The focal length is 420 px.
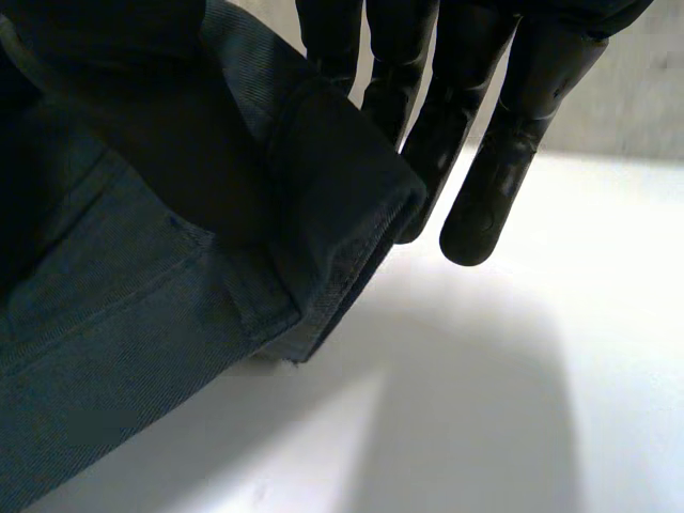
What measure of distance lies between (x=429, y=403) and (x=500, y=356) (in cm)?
5.9

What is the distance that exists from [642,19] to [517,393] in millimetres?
442

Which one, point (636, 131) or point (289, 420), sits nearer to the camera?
point (289, 420)

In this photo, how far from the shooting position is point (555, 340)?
0.905ft

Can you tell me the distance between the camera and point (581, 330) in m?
0.281

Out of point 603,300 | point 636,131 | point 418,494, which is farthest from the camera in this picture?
point 636,131

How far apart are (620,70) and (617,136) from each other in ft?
0.243

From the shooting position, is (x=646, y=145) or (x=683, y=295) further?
(x=646, y=145)

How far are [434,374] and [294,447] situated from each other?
95 mm

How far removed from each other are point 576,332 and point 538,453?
0.093 m

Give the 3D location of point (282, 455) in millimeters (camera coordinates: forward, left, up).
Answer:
(230, 30, -111)

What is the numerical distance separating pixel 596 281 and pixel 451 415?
16.2cm

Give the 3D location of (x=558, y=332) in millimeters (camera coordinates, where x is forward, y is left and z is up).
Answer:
(280, -147, -53)

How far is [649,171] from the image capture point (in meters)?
0.458

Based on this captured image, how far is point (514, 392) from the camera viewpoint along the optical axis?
0.823 ft

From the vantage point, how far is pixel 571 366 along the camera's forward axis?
0.859 ft

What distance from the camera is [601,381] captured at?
25.4 cm

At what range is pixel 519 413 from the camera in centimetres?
24.1

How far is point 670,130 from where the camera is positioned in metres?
0.477

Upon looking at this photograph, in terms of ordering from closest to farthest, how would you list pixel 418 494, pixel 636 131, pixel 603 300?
pixel 418 494 → pixel 603 300 → pixel 636 131

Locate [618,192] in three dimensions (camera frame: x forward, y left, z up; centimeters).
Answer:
(41.1, -27.6, 5.9)

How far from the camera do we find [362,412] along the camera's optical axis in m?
0.247
